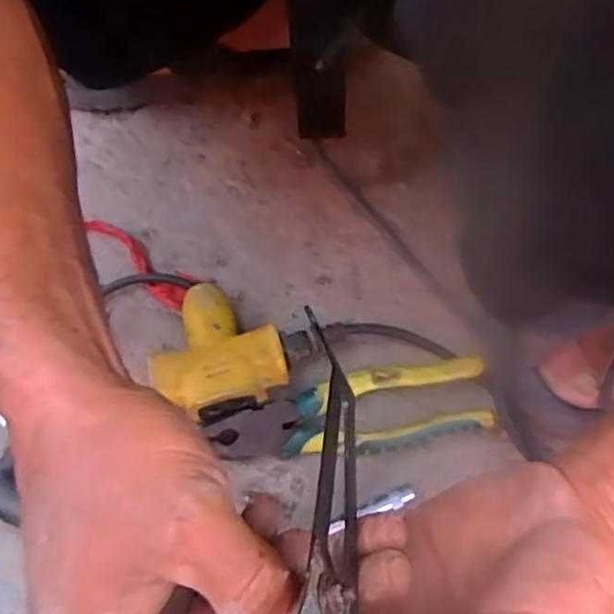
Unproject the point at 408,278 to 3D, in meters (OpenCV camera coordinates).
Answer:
(0.078, -0.023, 0.503)

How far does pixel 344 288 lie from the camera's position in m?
0.501

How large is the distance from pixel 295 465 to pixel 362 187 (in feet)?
0.758

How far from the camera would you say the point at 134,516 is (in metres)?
0.216

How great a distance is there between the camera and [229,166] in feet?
1.840

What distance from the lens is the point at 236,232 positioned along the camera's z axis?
52.5cm

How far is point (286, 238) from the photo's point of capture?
519mm

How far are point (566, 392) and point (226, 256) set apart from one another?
10.20 inches

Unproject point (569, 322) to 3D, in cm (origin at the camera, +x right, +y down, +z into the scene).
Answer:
(17.8, 0.9, 44.6)

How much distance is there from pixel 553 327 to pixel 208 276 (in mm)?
244

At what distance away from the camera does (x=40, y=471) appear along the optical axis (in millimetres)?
230

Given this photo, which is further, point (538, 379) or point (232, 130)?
point (232, 130)

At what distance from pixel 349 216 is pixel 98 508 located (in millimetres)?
353

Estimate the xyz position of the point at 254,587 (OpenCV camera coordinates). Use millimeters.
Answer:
(-15, 85, 216)

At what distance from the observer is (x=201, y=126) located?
0.584 metres

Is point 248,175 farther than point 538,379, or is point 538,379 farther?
point 248,175

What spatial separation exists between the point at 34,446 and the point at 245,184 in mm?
351

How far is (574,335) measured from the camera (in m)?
0.442

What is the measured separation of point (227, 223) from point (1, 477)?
22.9 centimetres

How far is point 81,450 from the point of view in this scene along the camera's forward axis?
0.225 m
